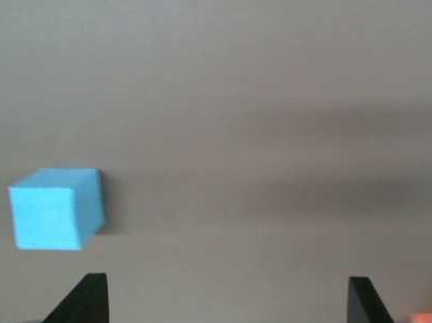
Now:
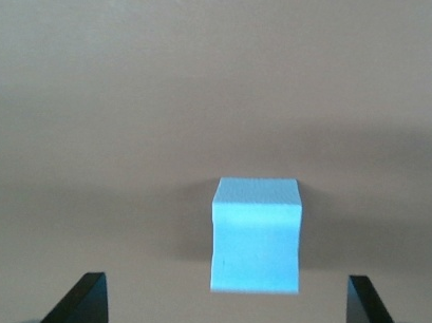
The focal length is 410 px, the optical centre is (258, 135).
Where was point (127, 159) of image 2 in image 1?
[364, 110]
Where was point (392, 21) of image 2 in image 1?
out of view
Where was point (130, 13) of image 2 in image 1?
out of view
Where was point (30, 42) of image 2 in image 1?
[286, 25]
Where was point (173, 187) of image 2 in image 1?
[401, 127]
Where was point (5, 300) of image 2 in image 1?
[267, 235]
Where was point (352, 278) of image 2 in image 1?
on the gripper
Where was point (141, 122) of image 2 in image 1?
[375, 79]
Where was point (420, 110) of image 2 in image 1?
out of view
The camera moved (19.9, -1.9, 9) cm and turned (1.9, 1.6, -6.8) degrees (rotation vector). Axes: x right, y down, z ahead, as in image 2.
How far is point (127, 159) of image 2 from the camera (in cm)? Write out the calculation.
Match in image 1: (364, 110)
Lens distortion: small
With the camera's turn undone = (364, 110) rotated by (-1.9, -1.6, 6.8) degrees = (353, 136)
Parallax in x = 353 − 127 = 226 px
Pixels from centre = 353 − 258 = 95 px
Depth = (focal length × move right − pixels from centre × move ahead) / parallax = (410 × 19.9 − 95 × 9) / 226 = (8159 − 855) / 226 = 7304 / 226 = 32.3 cm
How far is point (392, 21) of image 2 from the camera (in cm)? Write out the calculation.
Match in image 1: out of view, so can't triangulate
Depth ≈ 30.0 cm
